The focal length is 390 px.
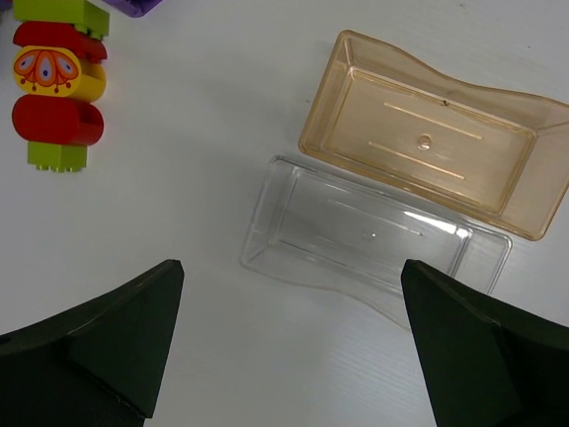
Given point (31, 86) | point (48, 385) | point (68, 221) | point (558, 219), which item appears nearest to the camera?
point (48, 385)

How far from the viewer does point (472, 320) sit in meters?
0.089

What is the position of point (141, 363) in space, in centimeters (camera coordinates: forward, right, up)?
(11.1, -4.0, -4.2)

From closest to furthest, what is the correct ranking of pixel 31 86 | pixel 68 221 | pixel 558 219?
pixel 558 219
pixel 31 86
pixel 68 221

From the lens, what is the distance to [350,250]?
0.314 metres

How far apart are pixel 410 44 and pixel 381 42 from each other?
0.230ft

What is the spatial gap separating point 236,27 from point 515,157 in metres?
0.239

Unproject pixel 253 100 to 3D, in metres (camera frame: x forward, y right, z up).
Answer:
(0.317, -0.025, 0.092)

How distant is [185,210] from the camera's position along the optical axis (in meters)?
0.339

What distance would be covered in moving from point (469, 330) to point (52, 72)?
0.352m

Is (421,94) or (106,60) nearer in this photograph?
(421,94)

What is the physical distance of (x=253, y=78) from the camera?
1.032ft

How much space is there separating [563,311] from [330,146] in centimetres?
21.9

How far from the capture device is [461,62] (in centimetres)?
28.2

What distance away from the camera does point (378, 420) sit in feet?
1.068

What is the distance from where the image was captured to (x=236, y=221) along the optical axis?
1.087 feet

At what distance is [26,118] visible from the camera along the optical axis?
12.85 inches

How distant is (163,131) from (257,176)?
9.1 cm

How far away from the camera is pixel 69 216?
1.193 ft

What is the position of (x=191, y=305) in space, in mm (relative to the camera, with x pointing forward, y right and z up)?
(349, -83, -82)

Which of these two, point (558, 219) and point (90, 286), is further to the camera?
point (90, 286)

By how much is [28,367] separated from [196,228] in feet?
0.909
